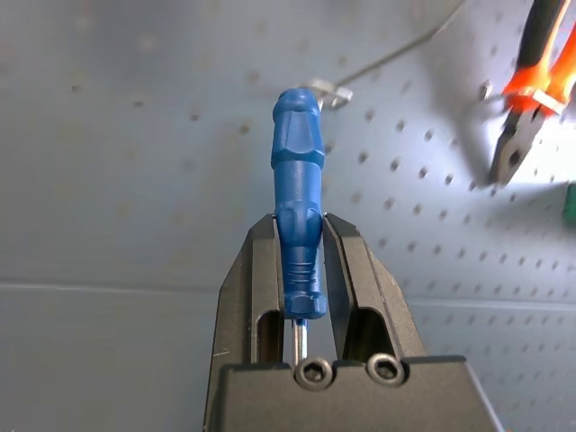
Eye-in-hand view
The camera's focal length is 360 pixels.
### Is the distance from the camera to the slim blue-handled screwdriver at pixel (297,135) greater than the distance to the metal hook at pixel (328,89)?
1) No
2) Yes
1

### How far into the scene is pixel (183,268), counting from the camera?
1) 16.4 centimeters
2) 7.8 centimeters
1

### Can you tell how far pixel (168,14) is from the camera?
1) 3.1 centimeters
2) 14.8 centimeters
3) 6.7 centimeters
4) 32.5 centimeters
2

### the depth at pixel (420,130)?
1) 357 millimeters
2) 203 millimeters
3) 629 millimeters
2

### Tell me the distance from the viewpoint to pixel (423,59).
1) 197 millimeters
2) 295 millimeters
1

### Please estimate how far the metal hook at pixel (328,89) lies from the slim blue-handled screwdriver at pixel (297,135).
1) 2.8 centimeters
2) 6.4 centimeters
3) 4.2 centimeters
2

